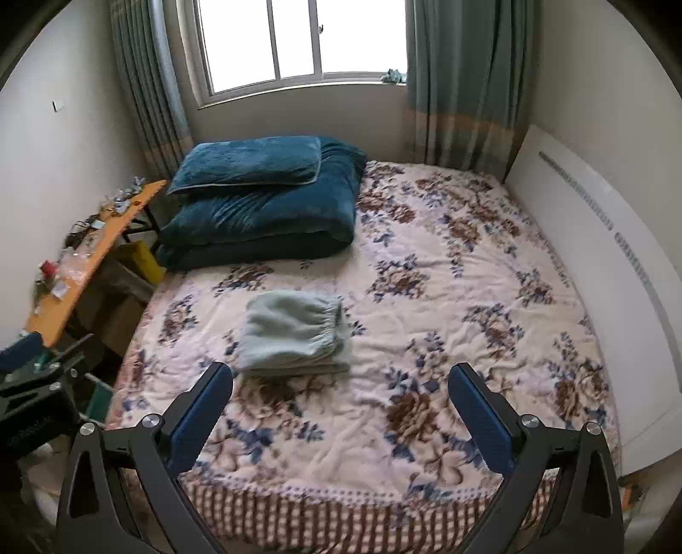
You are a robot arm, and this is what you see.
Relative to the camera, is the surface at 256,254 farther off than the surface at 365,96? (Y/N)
N.
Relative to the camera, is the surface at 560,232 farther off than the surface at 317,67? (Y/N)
N.
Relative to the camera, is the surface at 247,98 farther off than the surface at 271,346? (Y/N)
Y.
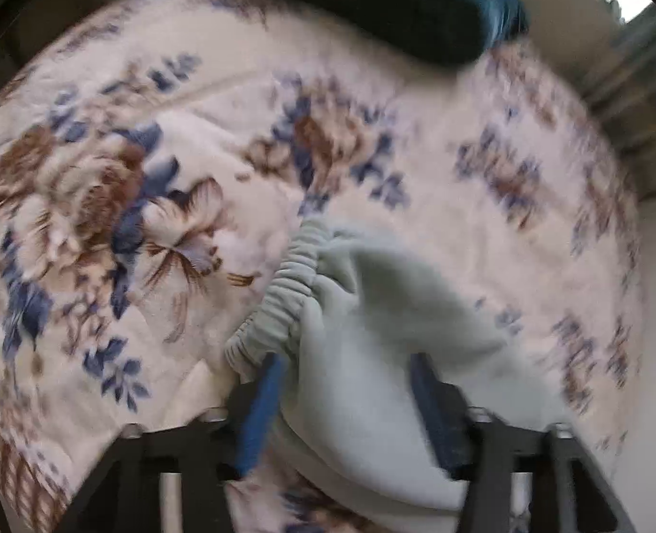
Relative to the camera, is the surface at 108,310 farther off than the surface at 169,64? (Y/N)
N.
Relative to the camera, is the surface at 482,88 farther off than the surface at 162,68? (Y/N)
Y.
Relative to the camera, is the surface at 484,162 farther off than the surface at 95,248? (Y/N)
Y.
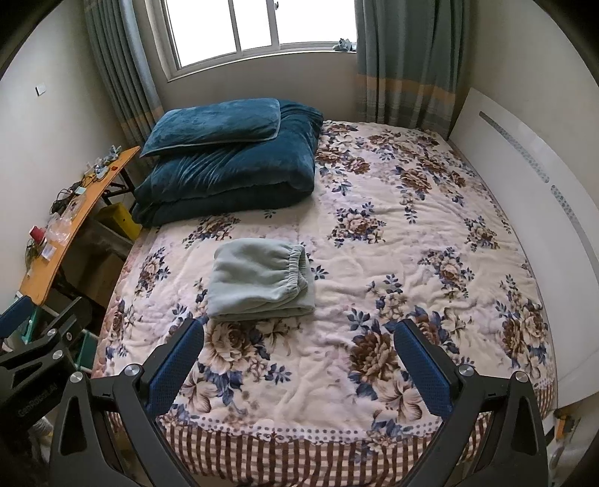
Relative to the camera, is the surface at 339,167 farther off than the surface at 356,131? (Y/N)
N.
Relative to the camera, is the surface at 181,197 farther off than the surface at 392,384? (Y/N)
Y.
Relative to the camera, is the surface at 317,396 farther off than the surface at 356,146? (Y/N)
N.
